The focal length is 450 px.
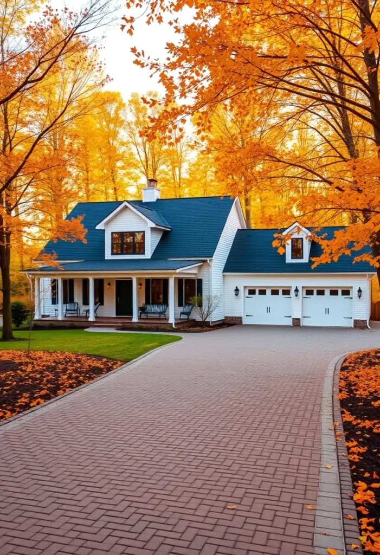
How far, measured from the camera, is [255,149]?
8.98 meters

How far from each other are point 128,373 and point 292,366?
4.38 metres

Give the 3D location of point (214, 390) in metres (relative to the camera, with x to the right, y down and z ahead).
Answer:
(0.51, 2.37, 9.40)

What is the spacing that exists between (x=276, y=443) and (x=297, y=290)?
60.4 ft

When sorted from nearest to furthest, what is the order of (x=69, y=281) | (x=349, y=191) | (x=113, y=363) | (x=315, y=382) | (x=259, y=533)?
(x=259, y=533), (x=349, y=191), (x=315, y=382), (x=113, y=363), (x=69, y=281)

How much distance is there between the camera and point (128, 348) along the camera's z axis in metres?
15.1

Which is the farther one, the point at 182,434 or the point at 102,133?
the point at 102,133

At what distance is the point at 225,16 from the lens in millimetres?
7090

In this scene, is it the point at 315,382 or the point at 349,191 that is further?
the point at 315,382

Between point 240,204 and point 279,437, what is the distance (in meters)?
25.2

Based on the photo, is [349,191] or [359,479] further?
[349,191]

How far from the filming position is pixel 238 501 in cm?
464

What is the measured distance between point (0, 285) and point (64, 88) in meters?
17.8

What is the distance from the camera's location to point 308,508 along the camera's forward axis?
177 inches

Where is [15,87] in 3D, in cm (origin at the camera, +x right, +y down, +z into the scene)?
(-458, -500, 1181)

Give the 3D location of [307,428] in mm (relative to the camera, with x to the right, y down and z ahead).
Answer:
(1819, 2354, 6969)

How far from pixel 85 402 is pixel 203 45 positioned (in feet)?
21.4

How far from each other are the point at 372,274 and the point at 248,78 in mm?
18311

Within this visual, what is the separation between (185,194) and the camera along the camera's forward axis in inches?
1474

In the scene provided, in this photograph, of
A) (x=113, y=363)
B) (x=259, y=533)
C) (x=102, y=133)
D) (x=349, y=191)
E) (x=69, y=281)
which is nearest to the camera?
(x=259, y=533)

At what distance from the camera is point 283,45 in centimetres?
875

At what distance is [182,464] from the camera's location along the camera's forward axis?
5.59m

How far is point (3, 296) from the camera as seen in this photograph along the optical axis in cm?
1734
